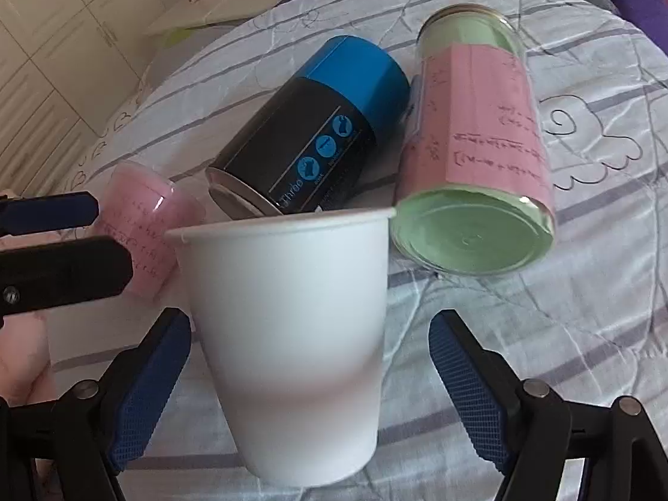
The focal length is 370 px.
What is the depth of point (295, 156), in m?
0.160
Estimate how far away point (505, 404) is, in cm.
6.5
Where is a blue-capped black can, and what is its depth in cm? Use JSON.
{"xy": [300, 155], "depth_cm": 16.1}
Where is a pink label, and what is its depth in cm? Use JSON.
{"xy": [472, 125], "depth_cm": 12.0}
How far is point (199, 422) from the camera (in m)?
0.154
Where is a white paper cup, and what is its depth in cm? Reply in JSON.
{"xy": [286, 296], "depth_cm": 8.5}
